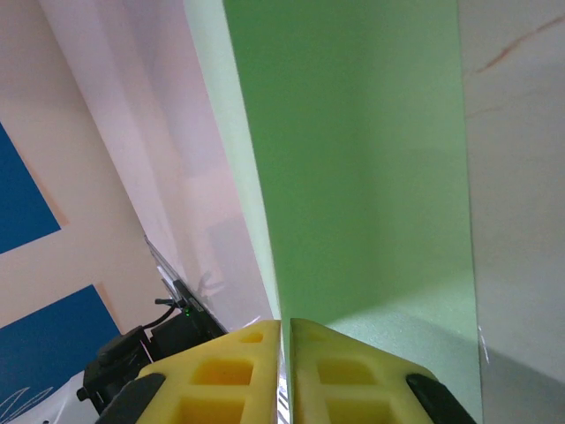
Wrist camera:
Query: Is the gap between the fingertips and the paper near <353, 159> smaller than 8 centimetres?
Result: Yes
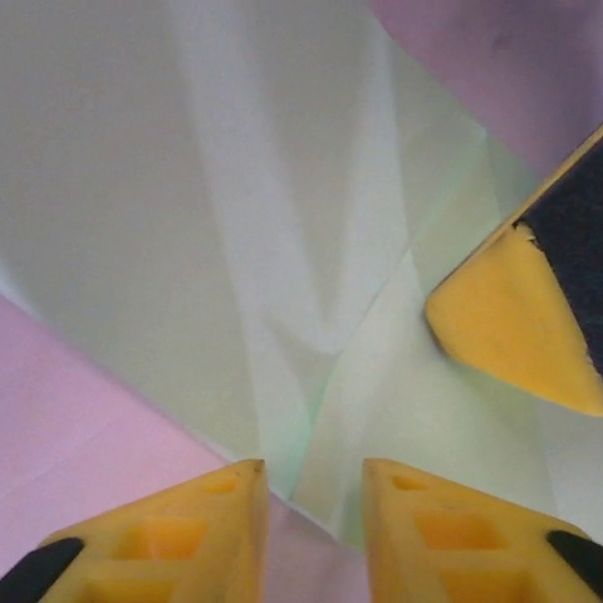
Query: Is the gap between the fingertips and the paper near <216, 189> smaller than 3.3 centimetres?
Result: No
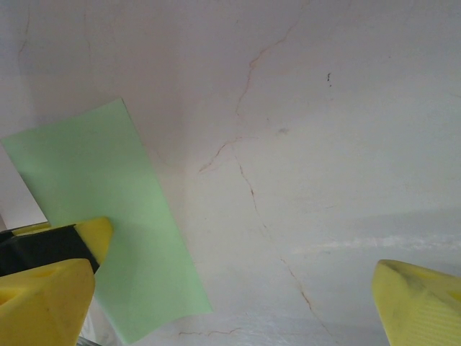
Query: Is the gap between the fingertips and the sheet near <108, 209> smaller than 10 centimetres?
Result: No
